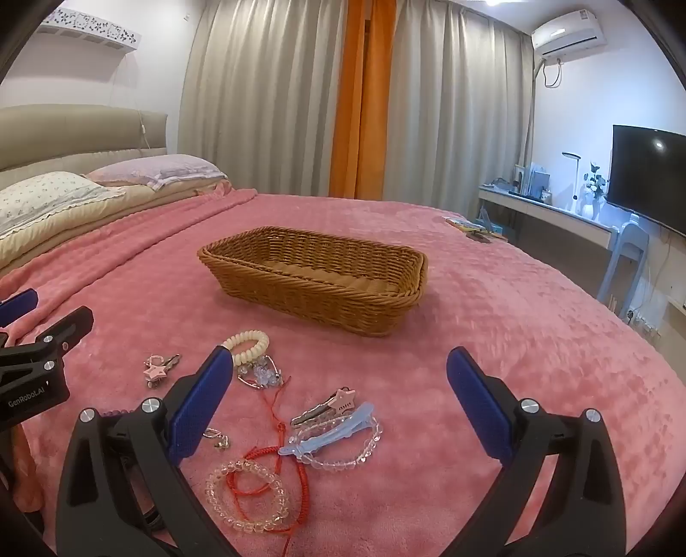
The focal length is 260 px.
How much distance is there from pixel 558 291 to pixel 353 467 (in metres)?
0.591

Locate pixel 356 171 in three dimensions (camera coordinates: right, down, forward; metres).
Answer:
(0.110, -0.824, 1.919)

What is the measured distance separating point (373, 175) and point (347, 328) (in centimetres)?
188.9

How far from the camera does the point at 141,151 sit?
114.1cm

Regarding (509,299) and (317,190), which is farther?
(317,190)

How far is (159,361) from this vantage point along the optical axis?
20.6 cm

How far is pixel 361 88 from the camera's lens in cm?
165.7

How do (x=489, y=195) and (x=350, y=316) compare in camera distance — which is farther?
(x=489, y=195)

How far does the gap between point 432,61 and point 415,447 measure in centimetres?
246.8

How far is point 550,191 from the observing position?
1.590m

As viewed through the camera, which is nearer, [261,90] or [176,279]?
[176,279]

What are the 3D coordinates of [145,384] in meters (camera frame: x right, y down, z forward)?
(-0.176, 0.095, 0.175)

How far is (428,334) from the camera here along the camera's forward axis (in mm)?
293

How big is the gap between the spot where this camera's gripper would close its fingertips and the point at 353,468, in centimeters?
8.9

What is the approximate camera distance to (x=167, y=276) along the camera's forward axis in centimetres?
37.4

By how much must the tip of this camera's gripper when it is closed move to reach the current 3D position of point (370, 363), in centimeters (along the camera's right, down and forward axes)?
(2.6, 4.5, 11.5)

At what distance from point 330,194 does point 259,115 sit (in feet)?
2.914

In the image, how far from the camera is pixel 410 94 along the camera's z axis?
1668 mm

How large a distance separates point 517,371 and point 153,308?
1.469ft

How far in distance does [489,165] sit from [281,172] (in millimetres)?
1754

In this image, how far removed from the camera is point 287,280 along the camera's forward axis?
0.864 feet

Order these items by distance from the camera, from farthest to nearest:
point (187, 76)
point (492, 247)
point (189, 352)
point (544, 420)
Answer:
point (187, 76)
point (492, 247)
point (189, 352)
point (544, 420)

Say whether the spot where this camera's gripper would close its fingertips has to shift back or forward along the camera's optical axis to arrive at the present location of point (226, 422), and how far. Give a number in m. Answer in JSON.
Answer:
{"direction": "forward", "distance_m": 0.034}

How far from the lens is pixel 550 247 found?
153.9cm

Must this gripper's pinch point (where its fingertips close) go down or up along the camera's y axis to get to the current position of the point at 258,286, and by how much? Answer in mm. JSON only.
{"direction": "up", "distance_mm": 27}

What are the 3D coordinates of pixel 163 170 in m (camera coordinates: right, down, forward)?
(-0.705, -0.429, 0.811)

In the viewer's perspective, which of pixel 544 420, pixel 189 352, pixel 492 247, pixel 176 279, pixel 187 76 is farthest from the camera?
pixel 187 76
